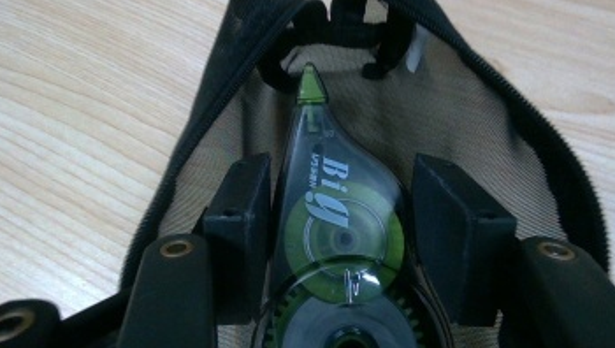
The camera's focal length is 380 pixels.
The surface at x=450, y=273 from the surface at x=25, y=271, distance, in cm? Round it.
Roughly 18 cm in a straight line.

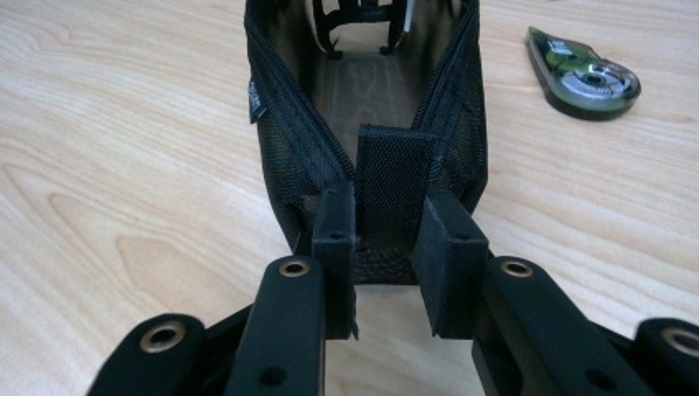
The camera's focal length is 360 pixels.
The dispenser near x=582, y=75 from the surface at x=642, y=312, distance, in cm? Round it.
Roughly 15 cm in a straight line.

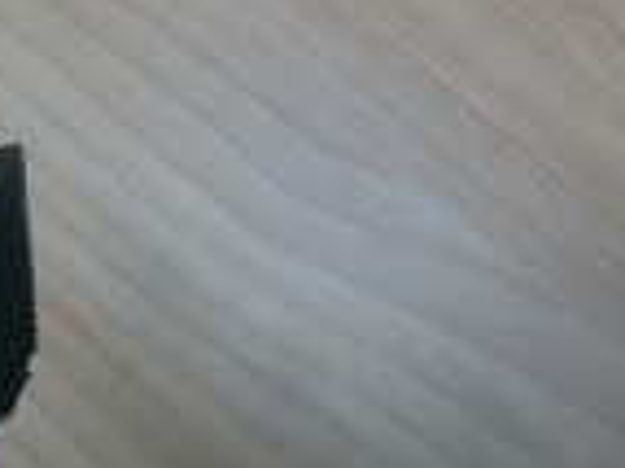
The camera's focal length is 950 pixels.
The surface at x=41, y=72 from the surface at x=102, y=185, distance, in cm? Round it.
Roughly 3 cm in a straight line.

